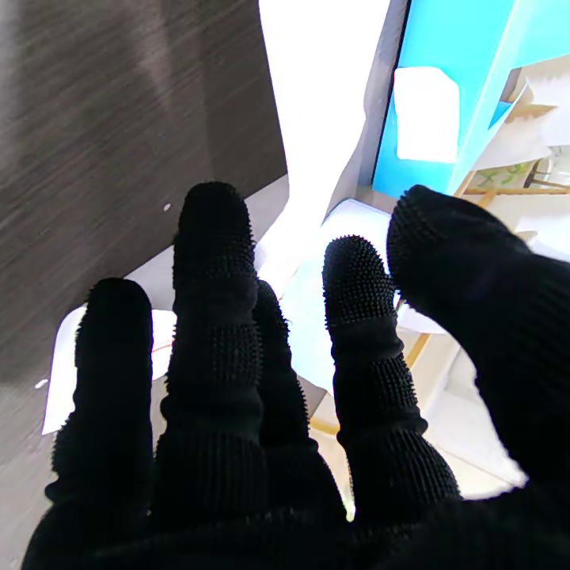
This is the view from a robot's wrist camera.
**Question:** Does the white label at pixel (426, 115) have a width larger than 0.03 m? Write 1 for yes and 0 for no.
**Answer:** 1

**Question:** Work out how far the white label at pixel (426, 115) is from the camera's viewpoint. Answer in m.
**Answer:** The white label at pixel (426, 115) sits about 0.281 m away.

**Question:** What is the longest measurement of the white label at pixel (426, 115)? Answer in m.
**Answer:** It comes to about 0.060 m.

